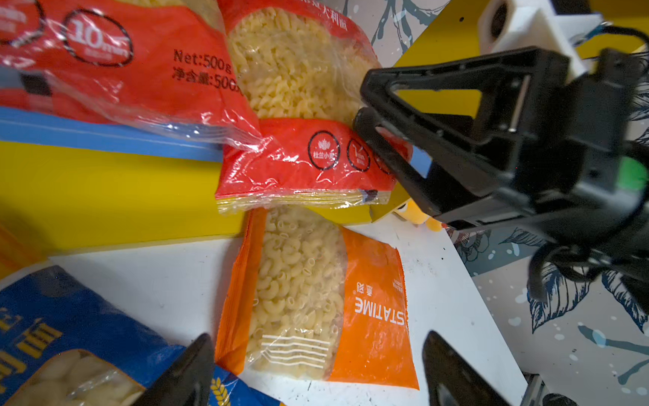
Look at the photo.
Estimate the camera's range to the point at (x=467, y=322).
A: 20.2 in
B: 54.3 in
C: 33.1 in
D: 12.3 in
A
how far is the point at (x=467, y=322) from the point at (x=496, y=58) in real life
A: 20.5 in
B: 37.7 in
A
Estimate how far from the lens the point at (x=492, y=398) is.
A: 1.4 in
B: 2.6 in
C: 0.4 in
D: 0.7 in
B
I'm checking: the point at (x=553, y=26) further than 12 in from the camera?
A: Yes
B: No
B
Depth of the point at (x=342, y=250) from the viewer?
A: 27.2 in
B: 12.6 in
B
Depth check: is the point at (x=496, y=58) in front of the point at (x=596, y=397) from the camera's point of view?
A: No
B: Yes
B
